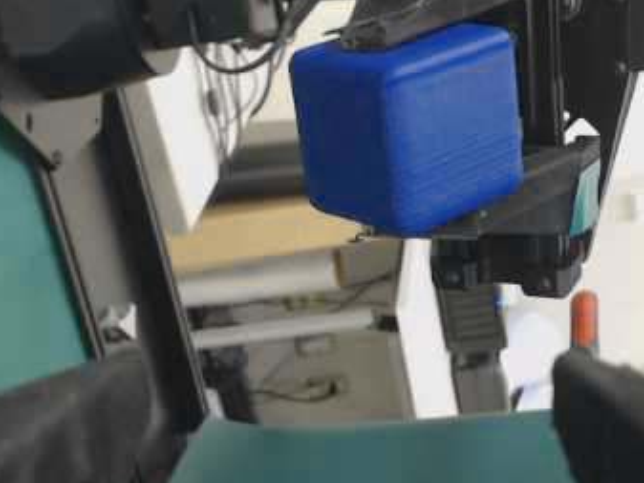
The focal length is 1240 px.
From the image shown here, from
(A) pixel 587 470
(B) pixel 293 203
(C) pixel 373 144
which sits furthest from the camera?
(B) pixel 293 203

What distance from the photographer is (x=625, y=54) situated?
1.246ft

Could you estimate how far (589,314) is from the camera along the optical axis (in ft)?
3.309

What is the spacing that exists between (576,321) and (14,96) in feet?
1.666

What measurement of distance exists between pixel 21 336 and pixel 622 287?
6.329ft

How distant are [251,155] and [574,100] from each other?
5.283ft

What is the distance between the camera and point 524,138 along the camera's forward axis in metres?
0.382

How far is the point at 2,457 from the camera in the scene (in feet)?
0.360

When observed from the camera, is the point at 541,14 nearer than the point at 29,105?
Yes

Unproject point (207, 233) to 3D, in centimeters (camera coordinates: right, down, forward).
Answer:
(-18.2, -1.2, 199.5)

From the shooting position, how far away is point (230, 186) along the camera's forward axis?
1.975 m

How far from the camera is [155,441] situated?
0.892 metres

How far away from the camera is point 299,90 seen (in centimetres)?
30.5

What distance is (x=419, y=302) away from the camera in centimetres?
201.6

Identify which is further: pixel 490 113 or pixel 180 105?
pixel 180 105

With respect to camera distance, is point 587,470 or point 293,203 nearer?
point 587,470

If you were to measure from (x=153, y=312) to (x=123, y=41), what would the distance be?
25.9cm

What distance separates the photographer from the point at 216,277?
2066mm

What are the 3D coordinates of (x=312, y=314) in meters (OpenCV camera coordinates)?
(-0.015, 0.115, 1.967)

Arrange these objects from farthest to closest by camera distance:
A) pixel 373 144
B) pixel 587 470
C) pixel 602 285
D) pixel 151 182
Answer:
pixel 602 285, pixel 151 182, pixel 373 144, pixel 587 470

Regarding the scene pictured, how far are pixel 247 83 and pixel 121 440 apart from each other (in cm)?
118.9

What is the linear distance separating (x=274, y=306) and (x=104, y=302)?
1266 millimetres

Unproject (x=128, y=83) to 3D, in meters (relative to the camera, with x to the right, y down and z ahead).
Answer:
(-0.111, -0.091, 0.730)
